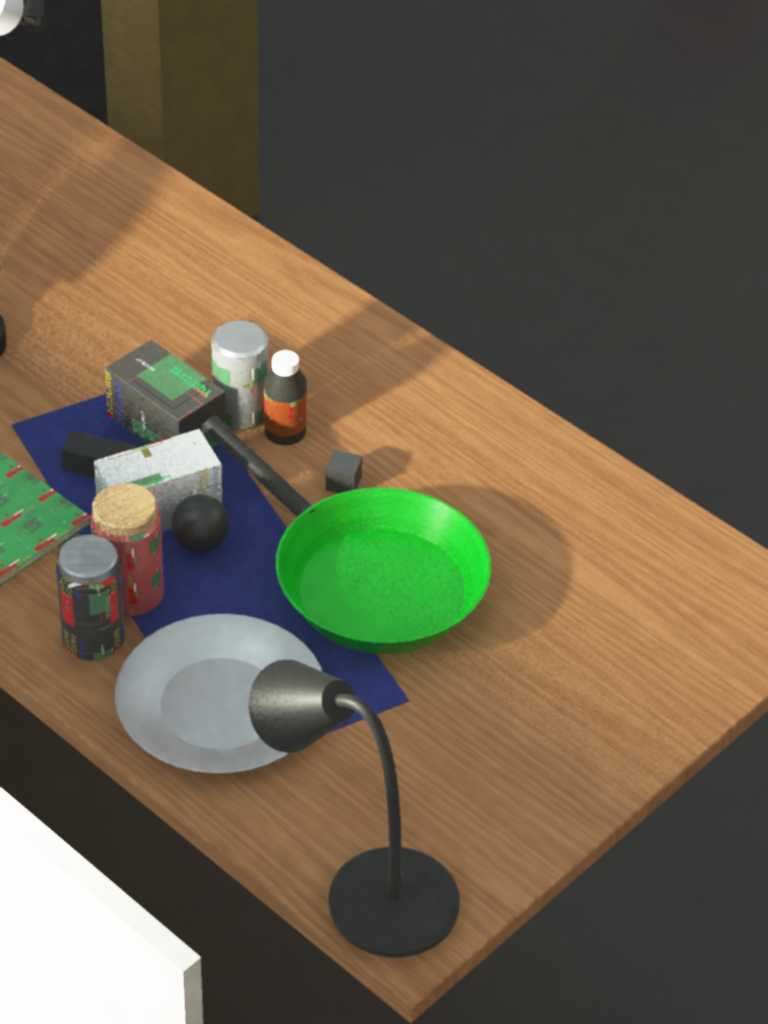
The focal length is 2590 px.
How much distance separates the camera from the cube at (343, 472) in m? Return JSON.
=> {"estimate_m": 3.00}
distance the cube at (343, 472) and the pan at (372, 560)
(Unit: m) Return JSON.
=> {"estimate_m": 0.12}
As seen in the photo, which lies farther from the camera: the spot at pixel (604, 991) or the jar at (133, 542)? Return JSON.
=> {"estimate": "spot at pixel (604, 991)"}
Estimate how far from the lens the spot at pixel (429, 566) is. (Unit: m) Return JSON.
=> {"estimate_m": 2.94}
